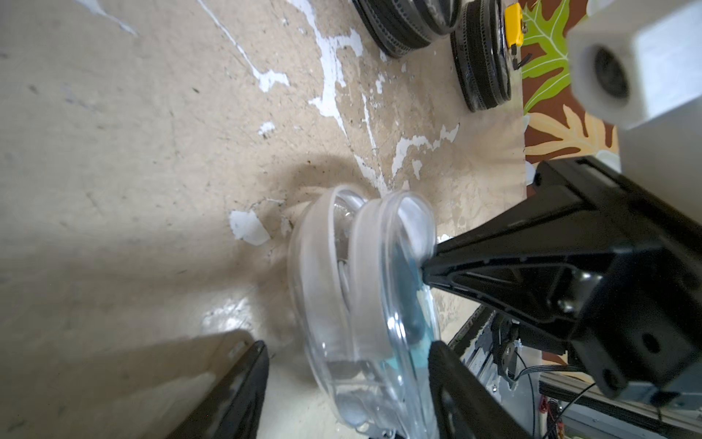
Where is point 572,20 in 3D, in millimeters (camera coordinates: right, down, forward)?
(494, -406, 543)

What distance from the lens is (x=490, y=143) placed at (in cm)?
35.3

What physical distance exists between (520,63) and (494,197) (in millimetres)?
336

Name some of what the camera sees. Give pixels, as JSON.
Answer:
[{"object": "pouch", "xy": [357, 303]}]

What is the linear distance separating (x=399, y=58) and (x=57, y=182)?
0.621 ft

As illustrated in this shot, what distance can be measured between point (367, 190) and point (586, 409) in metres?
0.84

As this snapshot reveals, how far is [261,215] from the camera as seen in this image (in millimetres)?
101

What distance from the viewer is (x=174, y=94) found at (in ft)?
0.26

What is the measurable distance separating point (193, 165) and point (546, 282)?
16.1 centimetres

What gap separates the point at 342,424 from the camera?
13.1 centimetres

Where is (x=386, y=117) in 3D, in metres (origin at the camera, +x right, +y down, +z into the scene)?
(0.025, -0.063, 0.166)

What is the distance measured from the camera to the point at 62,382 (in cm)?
6.2

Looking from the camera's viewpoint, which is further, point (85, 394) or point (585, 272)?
point (585, 272)

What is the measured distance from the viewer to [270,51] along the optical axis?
0.10 meters

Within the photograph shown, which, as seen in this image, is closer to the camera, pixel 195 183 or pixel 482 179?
pixel 195 183

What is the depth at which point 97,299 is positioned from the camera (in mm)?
66

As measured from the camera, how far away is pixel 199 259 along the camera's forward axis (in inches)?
3.31

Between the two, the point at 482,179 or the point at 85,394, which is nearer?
the point at 85,394
